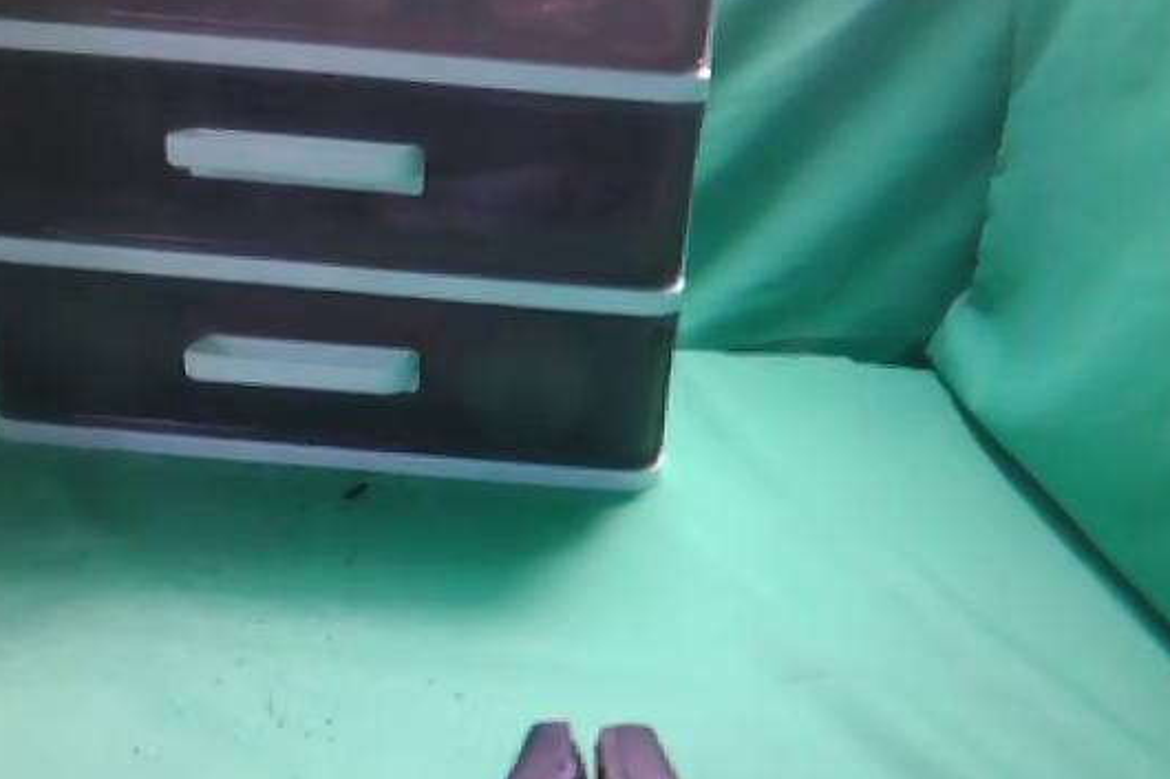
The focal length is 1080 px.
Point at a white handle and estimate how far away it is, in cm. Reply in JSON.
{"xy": [213, 153], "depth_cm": 45.9}
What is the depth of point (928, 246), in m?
0.616
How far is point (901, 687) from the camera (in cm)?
39.7
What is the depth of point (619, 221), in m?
0.458
